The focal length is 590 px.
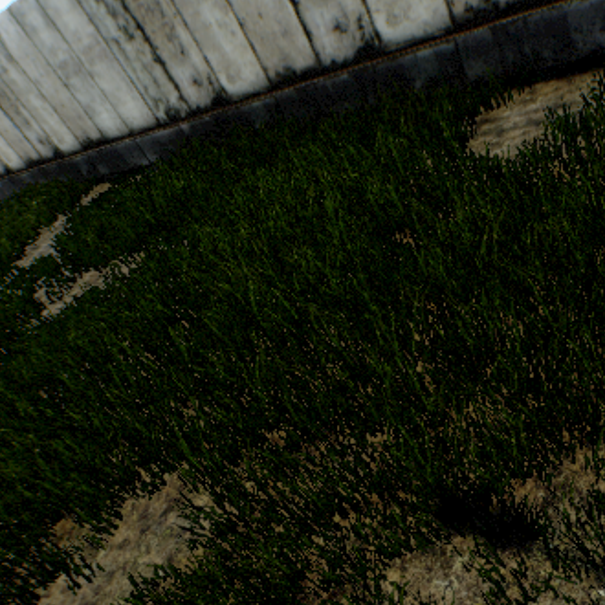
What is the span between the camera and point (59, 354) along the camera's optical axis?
857 cm

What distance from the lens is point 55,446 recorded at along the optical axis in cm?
595

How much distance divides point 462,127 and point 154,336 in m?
4.77

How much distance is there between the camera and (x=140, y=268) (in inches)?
347

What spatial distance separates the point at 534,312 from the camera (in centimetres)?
409

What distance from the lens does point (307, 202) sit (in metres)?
7.67

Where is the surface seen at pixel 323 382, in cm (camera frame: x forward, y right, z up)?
(478, 19, -68)

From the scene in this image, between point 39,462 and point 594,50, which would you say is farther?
point 594,50

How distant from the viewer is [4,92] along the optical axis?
55.5ft

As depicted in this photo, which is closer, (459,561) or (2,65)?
(459,561)

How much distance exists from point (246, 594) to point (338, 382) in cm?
166

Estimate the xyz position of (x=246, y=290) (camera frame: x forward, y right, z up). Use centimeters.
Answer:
(685, -59, 7)

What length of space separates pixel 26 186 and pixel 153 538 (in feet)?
58.5

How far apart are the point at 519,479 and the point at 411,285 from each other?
2.21 meters

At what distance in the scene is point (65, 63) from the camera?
1437 cm

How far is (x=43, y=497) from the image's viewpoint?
532 cm

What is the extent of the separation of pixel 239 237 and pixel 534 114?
396cm

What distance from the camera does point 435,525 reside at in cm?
339

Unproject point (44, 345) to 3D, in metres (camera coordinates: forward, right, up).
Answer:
(8.33, -3.37, -0.67)

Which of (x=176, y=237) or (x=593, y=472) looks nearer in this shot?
(x=593, y=472)

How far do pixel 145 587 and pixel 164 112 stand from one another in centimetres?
1093

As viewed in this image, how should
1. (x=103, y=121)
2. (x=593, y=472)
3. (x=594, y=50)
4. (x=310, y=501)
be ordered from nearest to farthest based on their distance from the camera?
(x=593, y=472) → (x=310, y=501) → (x=594, y=50) → (x=103, y=121)

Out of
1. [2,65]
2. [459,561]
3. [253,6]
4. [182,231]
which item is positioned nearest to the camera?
[459,561]
